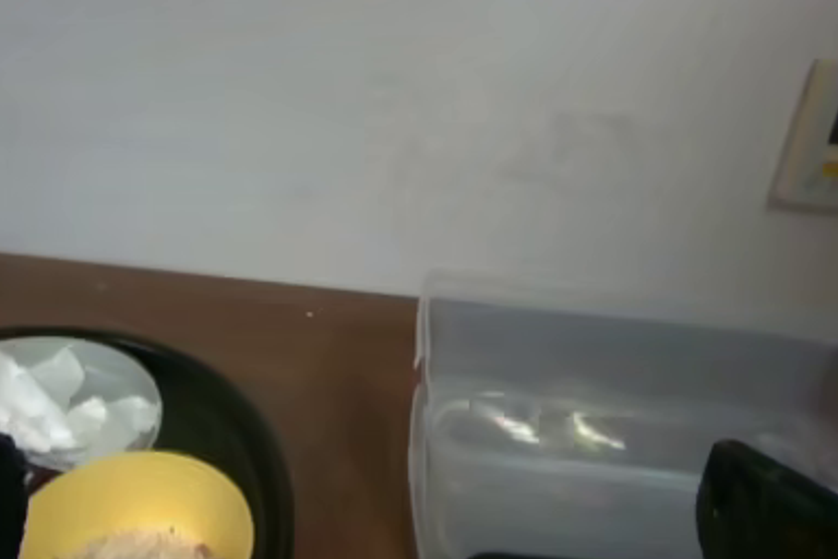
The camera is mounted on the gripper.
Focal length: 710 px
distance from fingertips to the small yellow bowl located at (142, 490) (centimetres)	33
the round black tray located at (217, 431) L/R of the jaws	left
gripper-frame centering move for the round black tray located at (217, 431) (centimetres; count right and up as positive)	[-10, -26]
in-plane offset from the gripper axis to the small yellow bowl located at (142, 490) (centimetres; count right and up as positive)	[-12, -23]
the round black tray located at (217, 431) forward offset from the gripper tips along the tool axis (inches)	12
